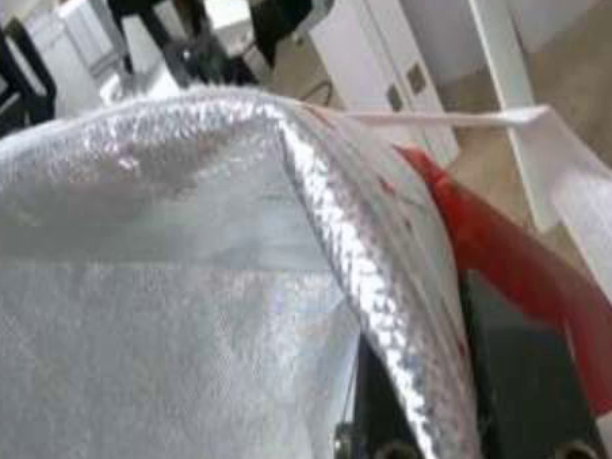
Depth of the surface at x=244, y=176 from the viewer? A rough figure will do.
0.14 meters.
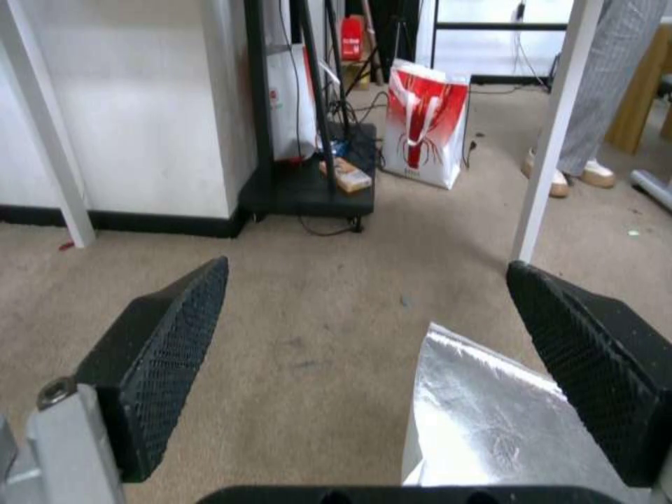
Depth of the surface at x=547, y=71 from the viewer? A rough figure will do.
2.59 meters.
